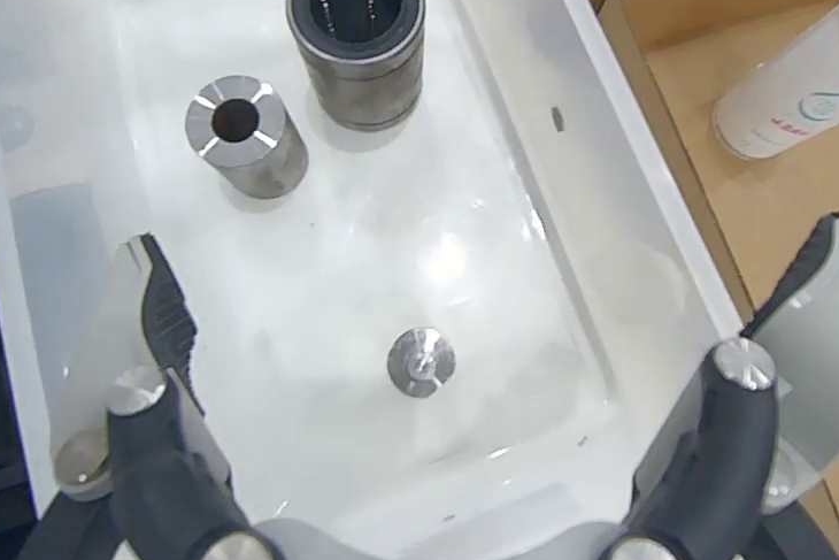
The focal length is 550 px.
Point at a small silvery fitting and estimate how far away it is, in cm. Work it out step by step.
Pixel: (236, 123)
Endpoints: (218, 171), (280, 100)
Span in pixels = √((280 − 218)² + (171 − 100)²) = 94 px
Actual span ≈ 3.6 cm
Distance from the camera = focal length × actual span ÷ span in pixels = 550 × 3.6 ÷ 94 = 21.1 cm
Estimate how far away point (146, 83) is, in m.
0.268
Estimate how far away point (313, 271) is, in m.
0.253
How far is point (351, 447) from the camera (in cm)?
24.0
